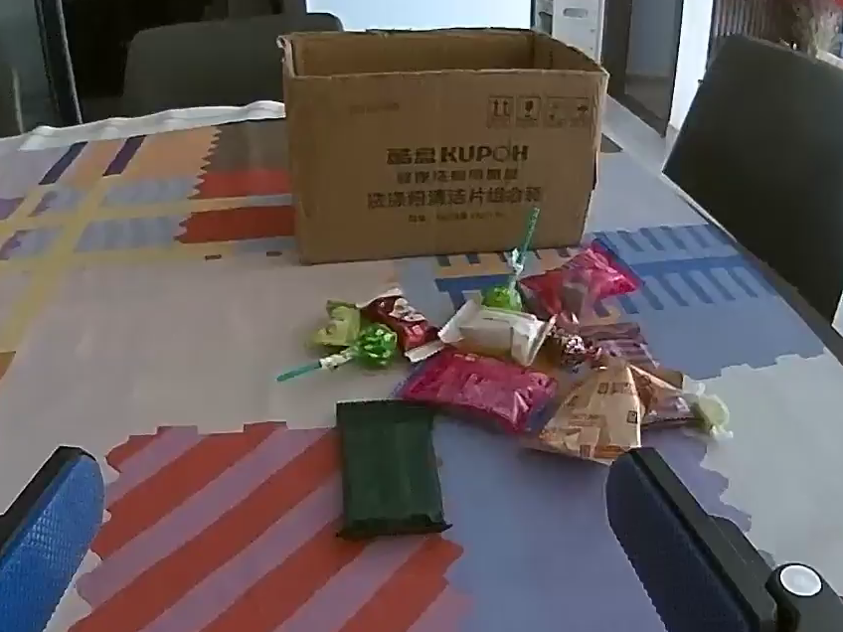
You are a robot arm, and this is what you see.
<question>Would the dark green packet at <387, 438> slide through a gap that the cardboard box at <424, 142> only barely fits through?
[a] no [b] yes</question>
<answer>[b] yes</answer>
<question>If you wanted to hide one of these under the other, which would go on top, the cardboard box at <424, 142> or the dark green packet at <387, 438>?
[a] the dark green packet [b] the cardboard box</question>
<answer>[b] the cardboard box</answer>
